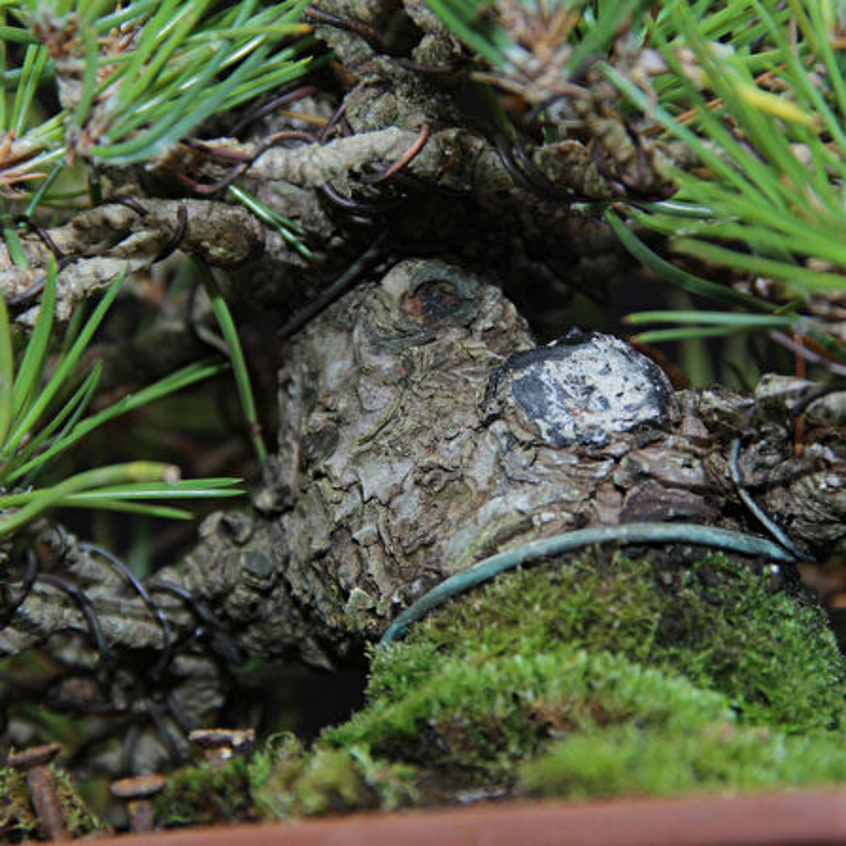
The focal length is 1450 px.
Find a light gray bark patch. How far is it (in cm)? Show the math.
Location: (586, 389)
Edges: (497, 382), (671, 395)
Size in the image = √((671 - 497)² + (395 - 382)²) = 174 px
Real size ≈ 2.9 cm
Depth = focal length × real size / size in the image = 1450 × 2.9 / 174 = 24.2 cm
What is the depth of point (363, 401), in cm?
26.3
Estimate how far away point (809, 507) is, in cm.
23.0
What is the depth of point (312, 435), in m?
0.27
